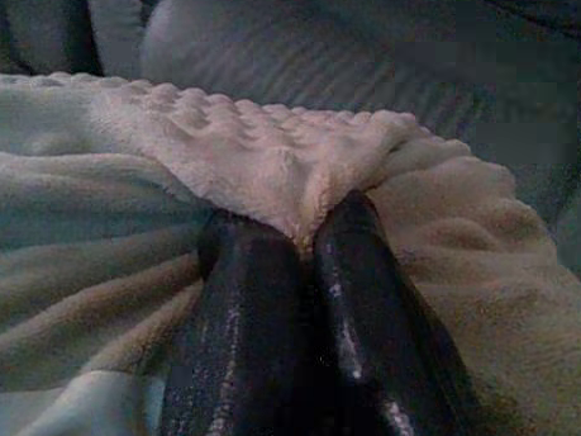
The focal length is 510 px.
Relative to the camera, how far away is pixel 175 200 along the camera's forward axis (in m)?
0.101

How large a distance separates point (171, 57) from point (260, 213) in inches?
26.26

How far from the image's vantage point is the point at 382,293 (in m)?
0.069

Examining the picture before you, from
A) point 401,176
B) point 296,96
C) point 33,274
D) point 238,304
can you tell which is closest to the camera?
point 238,304

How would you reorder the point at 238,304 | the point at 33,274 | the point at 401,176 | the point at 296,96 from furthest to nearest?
the point at 296,96, the point at 401,176, the point at 33,274, the point at 238,304

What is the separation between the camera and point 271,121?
15.1 cm

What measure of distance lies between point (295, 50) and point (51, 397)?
0.635 meters

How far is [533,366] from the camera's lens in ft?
0.274

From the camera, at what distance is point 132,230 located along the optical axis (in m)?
0.102

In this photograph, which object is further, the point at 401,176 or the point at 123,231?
the point at 401,176

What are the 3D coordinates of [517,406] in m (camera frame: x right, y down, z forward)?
(0.032, 0.027, 0.079)

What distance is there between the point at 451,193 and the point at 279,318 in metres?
0.078

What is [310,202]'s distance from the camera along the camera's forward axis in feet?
0.292

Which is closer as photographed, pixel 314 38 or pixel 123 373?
pixel 123 373

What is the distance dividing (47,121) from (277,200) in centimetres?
6.6

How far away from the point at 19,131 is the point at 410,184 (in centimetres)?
9.3

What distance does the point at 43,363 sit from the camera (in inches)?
3.29

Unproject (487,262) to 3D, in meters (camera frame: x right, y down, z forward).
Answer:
(0.040, 0.009, 0.110)

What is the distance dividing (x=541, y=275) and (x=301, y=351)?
0.066 m

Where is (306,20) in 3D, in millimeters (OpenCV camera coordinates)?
(23, -275, 701)

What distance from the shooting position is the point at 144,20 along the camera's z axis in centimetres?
70.8

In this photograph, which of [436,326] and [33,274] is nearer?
[436,326]

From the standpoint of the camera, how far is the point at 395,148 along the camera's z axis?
0.447 ft
